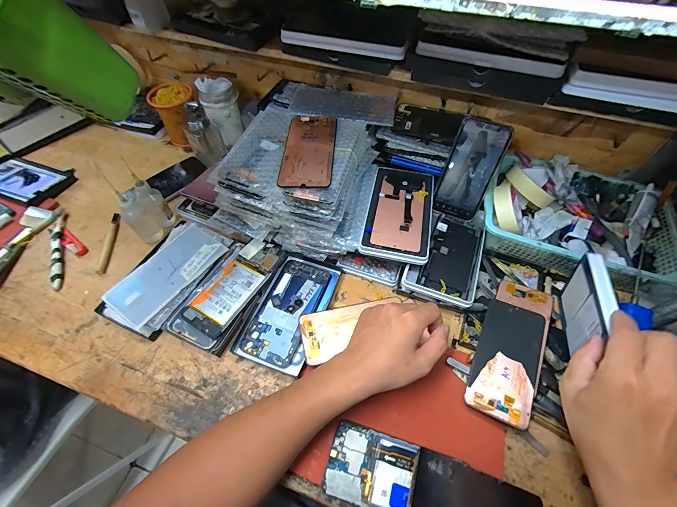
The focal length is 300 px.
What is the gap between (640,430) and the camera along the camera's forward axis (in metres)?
0.239

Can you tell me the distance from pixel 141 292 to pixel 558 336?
57.6 cm

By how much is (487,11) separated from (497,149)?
0.967ft

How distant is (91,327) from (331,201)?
378mm

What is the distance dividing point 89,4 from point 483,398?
2.635 feet

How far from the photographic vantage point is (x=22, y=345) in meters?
0.401

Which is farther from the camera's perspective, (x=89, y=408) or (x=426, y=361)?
(x=89, y=408)

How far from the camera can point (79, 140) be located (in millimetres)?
656

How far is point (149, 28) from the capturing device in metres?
0.514

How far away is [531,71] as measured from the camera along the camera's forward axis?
0.355m

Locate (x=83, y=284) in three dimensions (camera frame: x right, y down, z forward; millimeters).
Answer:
(-390, 47, 465)

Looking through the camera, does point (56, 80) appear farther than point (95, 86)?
No

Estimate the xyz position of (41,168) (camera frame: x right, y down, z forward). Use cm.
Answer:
(-57.7, -16.6, 59.2)

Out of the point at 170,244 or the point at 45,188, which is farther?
the point at 45,188

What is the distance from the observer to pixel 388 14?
52.3cm

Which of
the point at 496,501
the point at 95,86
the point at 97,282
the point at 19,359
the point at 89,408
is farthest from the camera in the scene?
the point at 89,408

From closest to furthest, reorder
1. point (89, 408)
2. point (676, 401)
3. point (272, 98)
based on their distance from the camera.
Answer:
point (676, 401) → point (272, 98) → point (89, 408)

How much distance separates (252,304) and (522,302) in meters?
0.382

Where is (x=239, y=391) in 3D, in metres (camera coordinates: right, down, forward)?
(-0.125, 0.174, 0.384)

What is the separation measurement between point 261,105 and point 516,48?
1.222ft

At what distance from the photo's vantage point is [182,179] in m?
0.597

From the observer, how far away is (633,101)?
1.169ft

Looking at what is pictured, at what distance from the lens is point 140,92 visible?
648 millimetres
